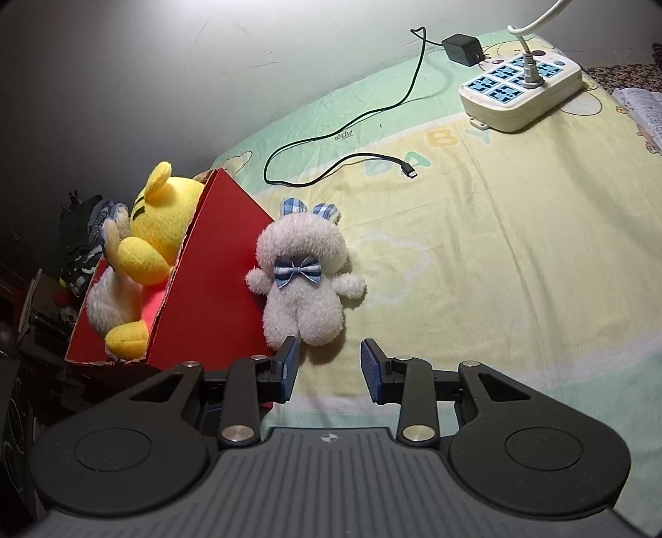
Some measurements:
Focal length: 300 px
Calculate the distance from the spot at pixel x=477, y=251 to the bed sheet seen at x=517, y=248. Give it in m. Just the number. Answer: 0.034
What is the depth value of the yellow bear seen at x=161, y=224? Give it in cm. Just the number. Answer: 20.6
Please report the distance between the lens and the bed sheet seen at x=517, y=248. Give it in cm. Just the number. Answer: 21.2
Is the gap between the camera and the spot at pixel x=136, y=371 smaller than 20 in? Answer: yes
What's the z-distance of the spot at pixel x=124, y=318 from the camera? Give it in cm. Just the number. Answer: 20.9
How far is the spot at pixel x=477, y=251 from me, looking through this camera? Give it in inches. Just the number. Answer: 9.1
